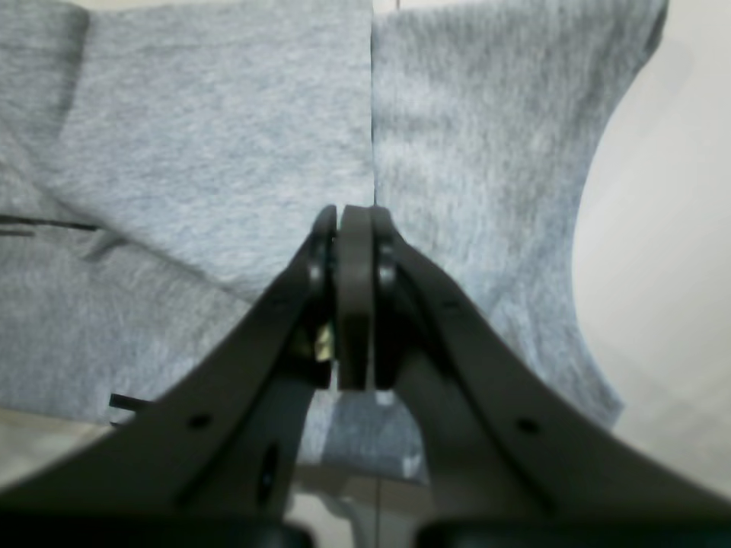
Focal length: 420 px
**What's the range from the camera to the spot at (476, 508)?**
roughly 63 mm

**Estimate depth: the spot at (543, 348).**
roughly 174 mm

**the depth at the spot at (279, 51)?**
roughly 189 mm

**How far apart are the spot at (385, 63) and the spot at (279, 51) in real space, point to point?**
roughly 49 mm

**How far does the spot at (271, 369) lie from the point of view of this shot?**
roughly 67 mm

